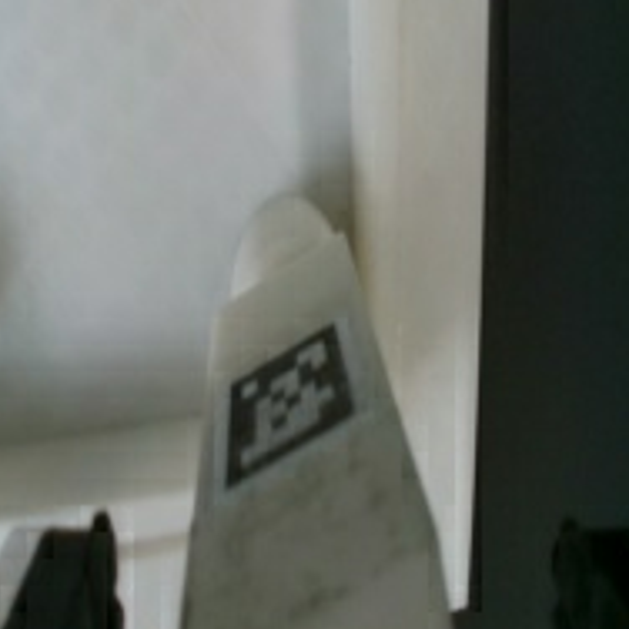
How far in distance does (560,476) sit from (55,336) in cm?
15.7

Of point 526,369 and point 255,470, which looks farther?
point 526,369

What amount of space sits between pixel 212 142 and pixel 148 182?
0.060 feet

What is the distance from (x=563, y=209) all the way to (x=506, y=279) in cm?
2.0

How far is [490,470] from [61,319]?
132 mm

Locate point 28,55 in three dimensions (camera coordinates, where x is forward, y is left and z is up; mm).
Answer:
(131, 72, 37)

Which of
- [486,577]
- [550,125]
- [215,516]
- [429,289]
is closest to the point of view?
[215,516]

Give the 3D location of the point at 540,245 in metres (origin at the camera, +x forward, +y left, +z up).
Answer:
(0.161, -0.068, 0.012)

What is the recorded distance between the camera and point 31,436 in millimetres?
149

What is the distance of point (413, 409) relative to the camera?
0.445 ft

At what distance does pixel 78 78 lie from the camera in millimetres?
134

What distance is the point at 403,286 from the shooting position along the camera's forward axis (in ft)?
0.423

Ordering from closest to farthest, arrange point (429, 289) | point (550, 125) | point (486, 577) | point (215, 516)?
point (215, 516) < point (429, 289) < point (550, 125) < point (486, 577)

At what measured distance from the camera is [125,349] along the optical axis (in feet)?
0.486

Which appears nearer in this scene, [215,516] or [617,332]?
[215,516]

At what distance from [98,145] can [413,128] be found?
0.081 meters

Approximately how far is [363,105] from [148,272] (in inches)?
2.51

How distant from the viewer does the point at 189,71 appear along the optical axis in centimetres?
13.7

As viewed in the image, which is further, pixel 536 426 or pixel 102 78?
pixel 536 426

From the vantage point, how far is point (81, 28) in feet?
0.432

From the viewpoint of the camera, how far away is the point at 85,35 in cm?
13.2

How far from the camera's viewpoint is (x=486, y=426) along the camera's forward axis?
0.555 ft

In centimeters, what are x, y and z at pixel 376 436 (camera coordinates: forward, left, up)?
(7.5, -0.9, -1.0)
